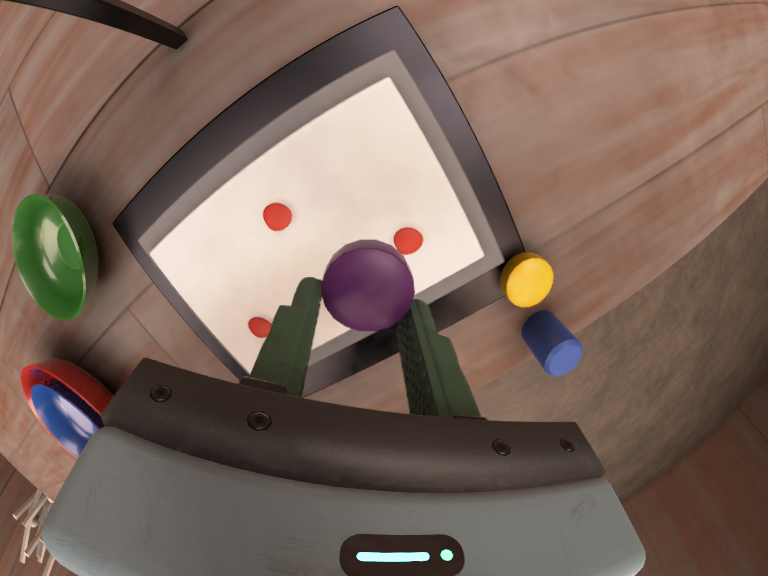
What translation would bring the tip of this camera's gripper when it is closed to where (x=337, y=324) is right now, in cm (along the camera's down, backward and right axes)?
(1.7, -7.2, -2.2)

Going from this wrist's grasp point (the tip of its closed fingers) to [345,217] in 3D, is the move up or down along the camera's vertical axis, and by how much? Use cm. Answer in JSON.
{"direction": "up", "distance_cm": 5.1}

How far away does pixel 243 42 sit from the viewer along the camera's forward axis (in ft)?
0.501

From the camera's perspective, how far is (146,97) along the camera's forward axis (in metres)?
0.158

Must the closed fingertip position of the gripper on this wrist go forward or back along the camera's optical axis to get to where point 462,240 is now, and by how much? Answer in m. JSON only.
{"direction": "forward", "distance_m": 0.051}

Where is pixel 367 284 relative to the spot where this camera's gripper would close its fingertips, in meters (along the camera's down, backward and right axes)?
(-0.010, 0.020, 0.004)

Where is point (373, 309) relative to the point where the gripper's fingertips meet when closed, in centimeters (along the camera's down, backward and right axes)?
(0.0, 1.5, 0.6)

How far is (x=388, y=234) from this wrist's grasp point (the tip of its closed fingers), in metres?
0.064

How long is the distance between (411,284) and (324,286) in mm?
36

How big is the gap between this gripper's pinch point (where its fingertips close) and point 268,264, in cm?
8.4

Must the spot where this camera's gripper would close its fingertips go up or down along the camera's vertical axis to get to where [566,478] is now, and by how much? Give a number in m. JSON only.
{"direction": "down", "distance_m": 0.033}

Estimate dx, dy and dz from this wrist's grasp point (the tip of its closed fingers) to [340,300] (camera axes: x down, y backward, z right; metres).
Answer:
(-0.004, 0.018, -0.008)

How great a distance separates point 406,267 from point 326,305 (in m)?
0.038

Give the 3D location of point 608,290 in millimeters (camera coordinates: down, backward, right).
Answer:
(2, -252, 209)

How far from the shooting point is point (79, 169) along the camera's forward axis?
0.557 ft

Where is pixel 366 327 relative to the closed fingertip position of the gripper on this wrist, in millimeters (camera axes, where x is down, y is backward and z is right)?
(8, 10, 3)

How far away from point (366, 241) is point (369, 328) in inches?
1.50

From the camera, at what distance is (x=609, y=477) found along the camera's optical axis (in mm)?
2082

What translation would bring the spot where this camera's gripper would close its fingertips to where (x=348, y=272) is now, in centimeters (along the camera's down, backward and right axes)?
(-1.5, 2.3, -0.4)

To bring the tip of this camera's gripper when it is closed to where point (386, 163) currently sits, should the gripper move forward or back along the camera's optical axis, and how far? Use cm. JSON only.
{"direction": "forward", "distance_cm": 2.7}
